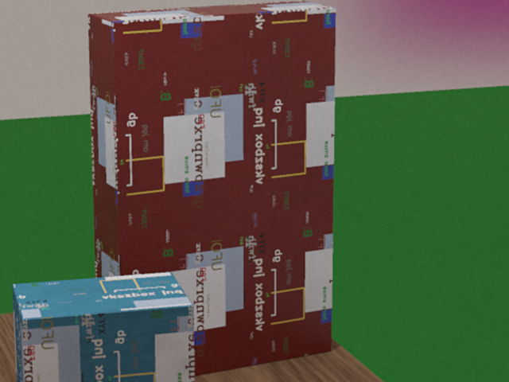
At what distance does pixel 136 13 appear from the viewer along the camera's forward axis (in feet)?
3.532

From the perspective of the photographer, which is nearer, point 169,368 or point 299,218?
point 169,368

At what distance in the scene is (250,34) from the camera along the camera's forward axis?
3.561 ft

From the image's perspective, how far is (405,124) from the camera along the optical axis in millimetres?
5388

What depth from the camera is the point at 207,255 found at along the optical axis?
43.75 inches

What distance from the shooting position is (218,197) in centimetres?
110.4

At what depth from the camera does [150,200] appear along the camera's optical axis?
3.540 ft

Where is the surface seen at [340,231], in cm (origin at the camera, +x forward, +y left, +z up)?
(397.5, -23.8, -11.3)

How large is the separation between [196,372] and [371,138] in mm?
4068

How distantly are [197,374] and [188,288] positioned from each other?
72 millimetres

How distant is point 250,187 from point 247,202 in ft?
0.040

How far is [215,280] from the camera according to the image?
1.119 meters

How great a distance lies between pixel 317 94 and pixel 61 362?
0.392 m

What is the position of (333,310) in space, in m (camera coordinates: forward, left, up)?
(3.334, -0.183, -0.277)

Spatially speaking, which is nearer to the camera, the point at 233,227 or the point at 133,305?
the point at 133,305

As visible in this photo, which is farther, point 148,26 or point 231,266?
point 231,266

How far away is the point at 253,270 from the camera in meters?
1.132
